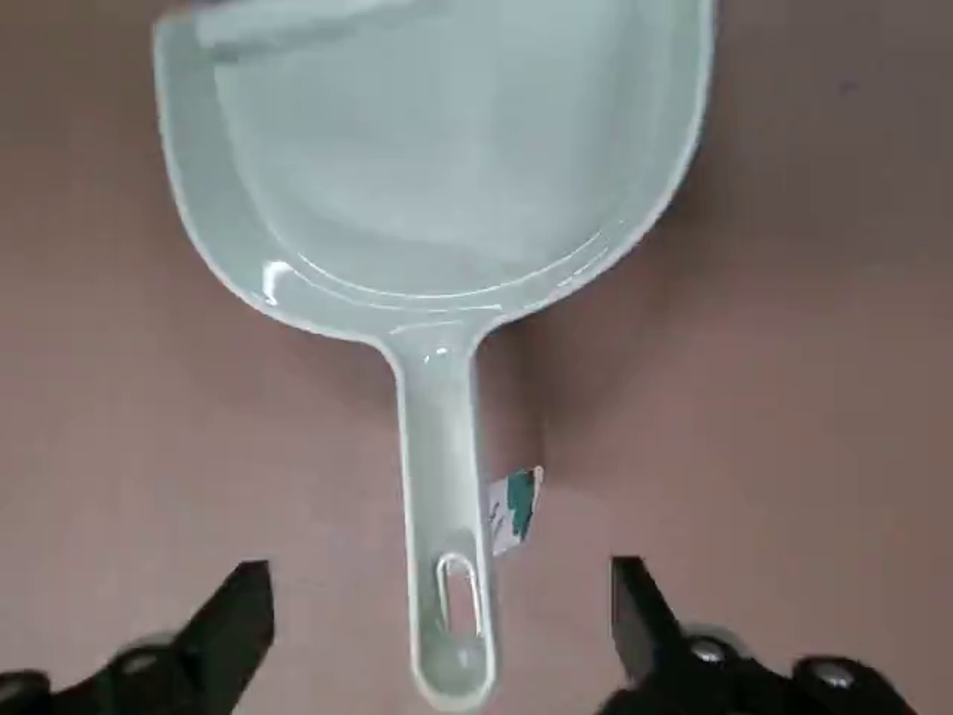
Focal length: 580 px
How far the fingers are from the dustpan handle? 2.0 in
